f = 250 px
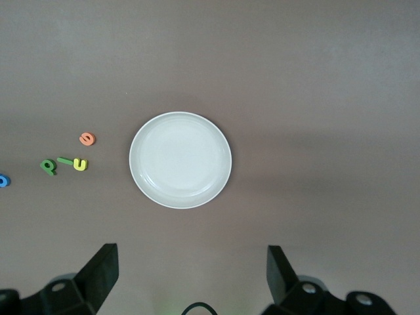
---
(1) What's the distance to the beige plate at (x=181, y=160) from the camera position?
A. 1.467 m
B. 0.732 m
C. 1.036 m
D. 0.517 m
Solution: D
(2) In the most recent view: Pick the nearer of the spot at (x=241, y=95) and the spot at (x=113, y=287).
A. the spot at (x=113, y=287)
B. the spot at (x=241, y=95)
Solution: B
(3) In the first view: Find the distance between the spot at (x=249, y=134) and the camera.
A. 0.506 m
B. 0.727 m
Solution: A
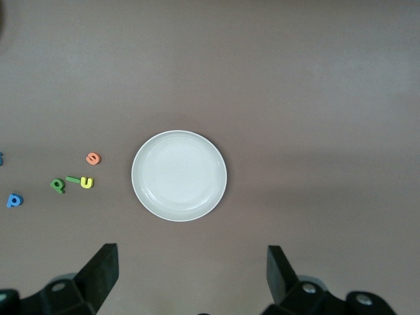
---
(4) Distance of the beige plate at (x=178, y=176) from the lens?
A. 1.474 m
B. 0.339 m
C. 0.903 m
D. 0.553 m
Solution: D
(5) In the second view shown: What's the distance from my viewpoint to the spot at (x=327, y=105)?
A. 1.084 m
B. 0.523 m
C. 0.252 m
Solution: B
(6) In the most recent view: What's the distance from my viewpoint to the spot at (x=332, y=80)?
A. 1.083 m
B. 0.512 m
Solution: B
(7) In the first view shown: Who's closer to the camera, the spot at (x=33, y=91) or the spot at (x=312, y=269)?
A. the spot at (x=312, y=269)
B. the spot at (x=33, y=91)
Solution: B
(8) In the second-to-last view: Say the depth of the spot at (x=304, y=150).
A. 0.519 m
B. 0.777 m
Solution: A
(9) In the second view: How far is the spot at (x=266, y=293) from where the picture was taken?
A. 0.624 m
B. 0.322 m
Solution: A
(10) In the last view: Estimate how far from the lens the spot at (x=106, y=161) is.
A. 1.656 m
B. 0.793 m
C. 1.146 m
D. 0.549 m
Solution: D
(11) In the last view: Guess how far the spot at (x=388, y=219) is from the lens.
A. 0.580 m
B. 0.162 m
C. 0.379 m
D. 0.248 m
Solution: A
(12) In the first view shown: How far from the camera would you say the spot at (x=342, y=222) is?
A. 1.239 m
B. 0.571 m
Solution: B
